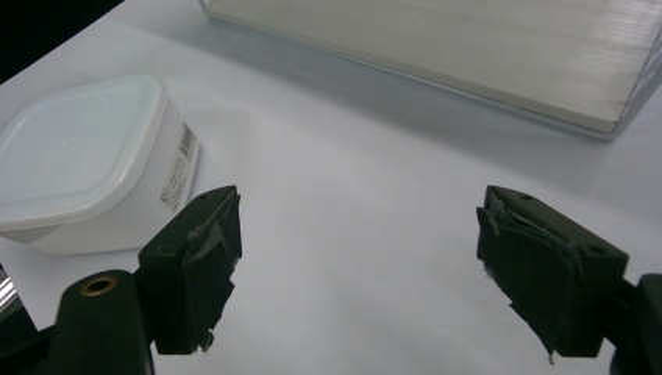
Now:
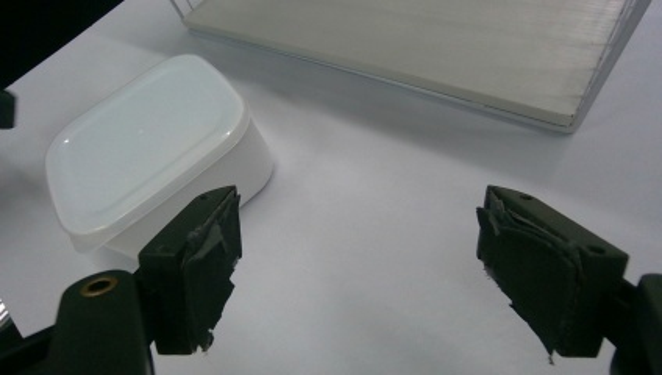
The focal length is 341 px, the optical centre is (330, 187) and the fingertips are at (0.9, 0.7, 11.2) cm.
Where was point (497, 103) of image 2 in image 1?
[531, 106]
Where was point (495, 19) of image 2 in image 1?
[531, 19]
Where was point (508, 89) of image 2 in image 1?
[544, 92]
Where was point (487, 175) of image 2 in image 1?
[508, 178]
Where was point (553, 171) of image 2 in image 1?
[588, 179]
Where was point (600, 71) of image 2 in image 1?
[648, 77]
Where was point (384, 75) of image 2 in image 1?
[410, 72]
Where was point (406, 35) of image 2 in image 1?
[435, 31]
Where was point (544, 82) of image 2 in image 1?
[583, 86]
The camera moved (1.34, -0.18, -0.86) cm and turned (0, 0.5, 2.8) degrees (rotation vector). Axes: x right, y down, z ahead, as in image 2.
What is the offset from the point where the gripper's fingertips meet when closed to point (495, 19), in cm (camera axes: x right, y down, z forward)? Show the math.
Match in image 1: (531, 19)
Lens distortion: small
Without the rotation = (531, 19) rotated by (0, -0.5, -2.8) degrees = (519, 10)
Shift in x = 519 - 495 = 24 px
Pixels from centre = 519 - 330 = 189 px
Depth = (focal length · move right - pixels from centre · move ahead) / shift = (341 · 1.34 - 189 · (-0.86)) / 24 = (456.94 - (-162.54)) / 24 = 619.48 / 24 = 25.8 cm
Right of the camera ≈ 12.7 cm
Down from the camera ≈ -12.8 cm
Offset = (right, down, depth) - fingertips = (12.7, -12.8, 25.8) - (0.9, 0.7, 11.2) = (11.8, -13.5, 14.6) cm
If I closed now, would that point be between the fingertips? no
